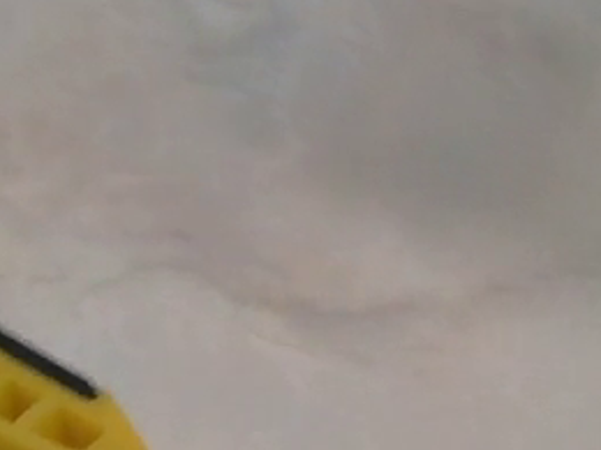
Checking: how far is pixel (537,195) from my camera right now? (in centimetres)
Around 29.9 cm

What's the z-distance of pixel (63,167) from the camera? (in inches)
Around 19.6 in

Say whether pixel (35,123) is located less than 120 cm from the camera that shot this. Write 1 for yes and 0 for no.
1

